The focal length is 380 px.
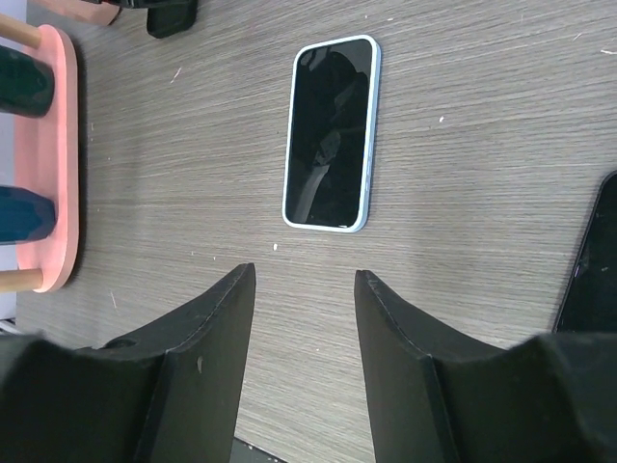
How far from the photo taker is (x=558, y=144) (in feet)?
0.733

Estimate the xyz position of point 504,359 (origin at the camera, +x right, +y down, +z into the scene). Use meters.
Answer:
(0.022, 0.014, 0.042)

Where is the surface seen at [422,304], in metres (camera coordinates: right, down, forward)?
(0.080, 0.052, 0.267)

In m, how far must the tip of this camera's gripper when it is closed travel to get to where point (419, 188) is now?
0.153

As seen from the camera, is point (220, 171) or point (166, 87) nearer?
point (220, 171)

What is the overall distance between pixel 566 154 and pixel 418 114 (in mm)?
97

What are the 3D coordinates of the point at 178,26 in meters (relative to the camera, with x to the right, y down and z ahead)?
(-0.144, -0.225, 0.411)

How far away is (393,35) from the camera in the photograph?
0.281 m

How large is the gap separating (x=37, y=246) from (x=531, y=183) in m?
0.625

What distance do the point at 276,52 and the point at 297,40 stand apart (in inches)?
0.95

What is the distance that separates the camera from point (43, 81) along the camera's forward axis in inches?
20.32

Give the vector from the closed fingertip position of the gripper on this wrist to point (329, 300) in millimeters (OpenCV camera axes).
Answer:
(19, 39, 160)

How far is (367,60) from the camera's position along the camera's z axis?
0.282 m

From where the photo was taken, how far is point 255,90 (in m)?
0.357

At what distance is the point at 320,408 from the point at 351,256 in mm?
131

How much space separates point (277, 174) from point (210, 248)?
0.110m

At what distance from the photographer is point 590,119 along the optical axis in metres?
0.215

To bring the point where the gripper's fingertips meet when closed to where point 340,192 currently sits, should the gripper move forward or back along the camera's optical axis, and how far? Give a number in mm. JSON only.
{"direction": "forward", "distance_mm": 143}

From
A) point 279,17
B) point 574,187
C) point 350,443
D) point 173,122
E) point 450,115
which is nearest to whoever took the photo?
point 574,187

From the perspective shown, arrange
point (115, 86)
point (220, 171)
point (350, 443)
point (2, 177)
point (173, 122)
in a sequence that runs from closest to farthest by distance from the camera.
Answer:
point (350, 443), point (220, 171), point (173, 122), point (115, 86), point (2, 177)

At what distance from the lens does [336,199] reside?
0.964ft

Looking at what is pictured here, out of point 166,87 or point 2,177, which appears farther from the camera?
point 2,177

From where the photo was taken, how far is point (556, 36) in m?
0.224

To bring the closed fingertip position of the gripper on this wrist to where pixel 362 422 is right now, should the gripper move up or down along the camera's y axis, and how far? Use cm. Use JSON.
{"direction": "down", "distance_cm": 13.1}

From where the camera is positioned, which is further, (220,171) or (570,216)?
(220,171)

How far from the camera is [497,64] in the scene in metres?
0.242

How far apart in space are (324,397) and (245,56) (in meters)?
0.321
